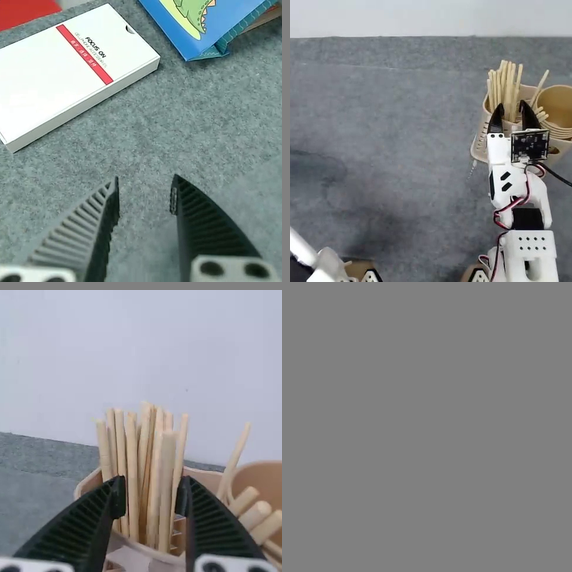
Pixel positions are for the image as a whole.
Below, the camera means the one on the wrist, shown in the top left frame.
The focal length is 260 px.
Q: Of the spot at (221, 255) and the spot at (187, 11), which lies nearer to the camera?
A: spot at (221, 255)
Q: Is the spot at (198, 268) further away from the camera than the spot at (23, 59)? Yes or no?
A: No.
Q: What's the distance to the blue bag @ (213, 24) from the camera position in centimetres? Number only.
A: 28.4
Q: Depth to the white box @ (59, 70), please. Answer in centimetres. Number only.
A: 26.3
Q: In this photo, does the spot at (268, 142) lie less than 69 centimetres from the point the shot was taken from? Yes or no?
A: Yes.
Q: Which of the spot at (245, 256) or the spot at (185, 144) is the shorter distance from the camera?
A: spot at (245, 256)
Q: How far is the blue bag @ (213, 24) away from the spot at (185, 144) in centimetres? Number only.
A: 13.1
Q: How far from the white box @ (59, 70) is the spot at (198, 268) in centimetres? Number only.
A: 23.8
